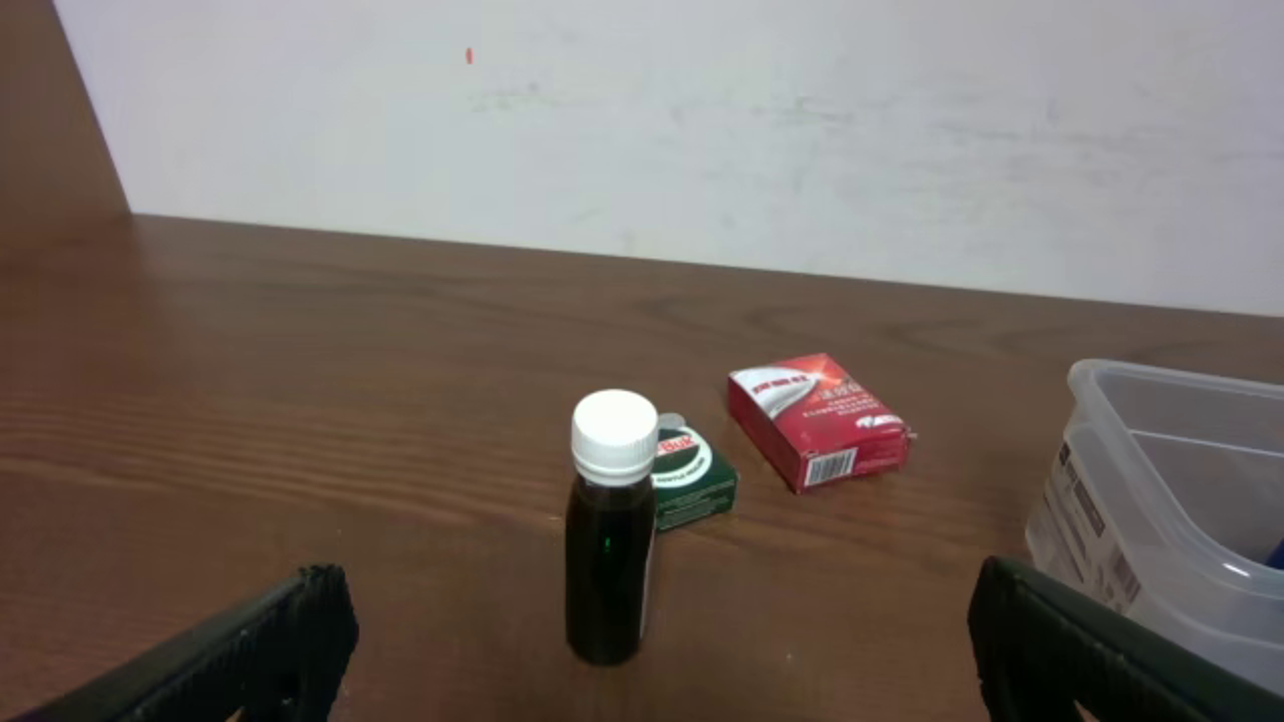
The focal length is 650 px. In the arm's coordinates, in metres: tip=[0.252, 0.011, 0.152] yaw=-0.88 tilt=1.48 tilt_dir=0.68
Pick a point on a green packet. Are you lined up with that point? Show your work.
Green packet: at (693, 474)
Where the gripper would land if lowered straight down: below the image
Error right in the image ≈ 0.036 m
Error up in the image ≈ 0.183 m
Image right, in the arm's axes = (cos(yaw), sin(yaw)) = (cos(-0.88), sin(-0.88)) = (0.637, -0.771)
Image up, in the arm's axes = (-sin(yaw), cos(yaw)) = (0.771, 0.637)
Move = error right × image right + error up × image up = 0.036 × (0.637, -0.771) + 0.183 × (0.771, 0.637) = (0.164, 0.089) m
Target = tip + move = (0.252, 0.011) + (0.164, 0.089) = (0.416, 0.100) m
Distance to move = √(0.164² + 0.089²) = 0.187 m
Lined up (within 0.02 m)? 0.187 ≥ 0.02, so no
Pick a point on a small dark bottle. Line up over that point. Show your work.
Small dark bottle: at (612, 424)
Where the gripper would land if lowered straight down: below the image
Error right in the image ≈ -0.005 m
Error up in the image ≈ 0.108 m
Image right, in the arm's axes = (cos(yaw), sin(yaw)) = (cos(-0.88), sin(-0.88)) = (0.637, -0.771)
Image up, in the arm's axes = (-sin(yaw), cos(yaw)) = (0.771, 0.637)
Move = error right × image right + error up × image up = -0.005 × (0.637, -0.771) + 0.108 × (0.771, 0.637) = (0.080, 0.073) m
Target = tip + move = (0.252, 0.011) + (0.080, 0.073) = (0.332, 0.084) m
Distance to move = √(0.080² + 0.073²) = 0.108 m
Lined up before the move (within 0.02 m)? 0.108 ≥ 0.02, so no
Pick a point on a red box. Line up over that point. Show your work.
Red box: at (831, 438)
Where the gripper would land if lowered straight down: below the image
Error right in the image ≈ 0.111 m
Error up in the image ≈ 0.212 m
Image right, in the arm's axes = (cos(yaw), sin(yaw)) = (cos(-0.88), sin(-0.88)) = (0.637, -0.771)
Image up, in the arm's axes = (-sin(yaw), cos(yaw)) = (0.771, 0.637)
Move = error right × image right + error up × image up = 0.111 × (0.637, -0.771) + 0.212 × (0.771, 0.637) = (0.234, 0.049) m
Target = tip + move = (0.252, 0.011) + (0.234, 0.049) = (0.486, 0.060) m
Distance to move = √(0.234² + 0.049²) = 0.239 m
Lined up before the move (within 0.02 m)? 0.239 ≥ 0.02, so no
